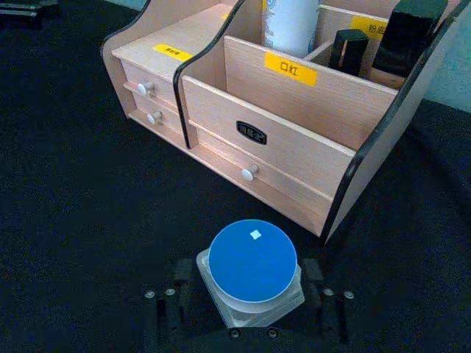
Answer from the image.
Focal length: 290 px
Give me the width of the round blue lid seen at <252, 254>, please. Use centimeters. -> About 5.2 centimeters.
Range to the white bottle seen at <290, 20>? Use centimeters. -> About 23.1 centimeters.
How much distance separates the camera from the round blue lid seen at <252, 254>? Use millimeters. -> About 176 millimeters.
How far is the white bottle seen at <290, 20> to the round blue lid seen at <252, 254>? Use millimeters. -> About 184 millimeters.
